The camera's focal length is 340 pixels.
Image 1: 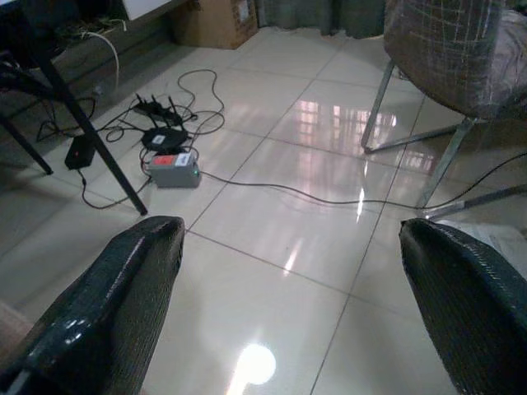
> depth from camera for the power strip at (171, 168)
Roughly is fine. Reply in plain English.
I'd estimate 114 cm.
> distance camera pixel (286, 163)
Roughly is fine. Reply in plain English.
The depth is 121 cm.
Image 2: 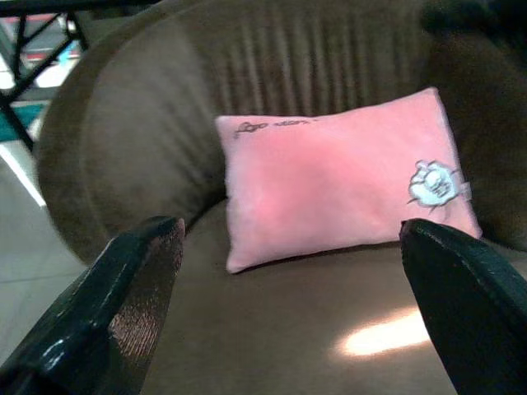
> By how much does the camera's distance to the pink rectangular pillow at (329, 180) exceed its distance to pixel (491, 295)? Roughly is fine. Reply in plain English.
Around 43 cm deeper.
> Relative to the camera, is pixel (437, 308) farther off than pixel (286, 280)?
no
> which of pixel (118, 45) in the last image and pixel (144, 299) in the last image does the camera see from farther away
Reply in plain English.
Pixel (118, 45) in the last image is further.
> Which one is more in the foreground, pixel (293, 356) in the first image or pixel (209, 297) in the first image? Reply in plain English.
Pixel (293, 356) in the first image is nearer.
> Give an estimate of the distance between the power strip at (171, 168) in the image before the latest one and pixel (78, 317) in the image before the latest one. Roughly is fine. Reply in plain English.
I'd say 112 cm.
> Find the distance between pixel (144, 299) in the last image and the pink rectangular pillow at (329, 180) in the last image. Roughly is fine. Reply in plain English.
44 cm or so.
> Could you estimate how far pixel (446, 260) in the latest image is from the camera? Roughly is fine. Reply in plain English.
Approximately 8 cm.
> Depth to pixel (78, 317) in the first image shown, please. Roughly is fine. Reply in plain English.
The depth is 6 cm.
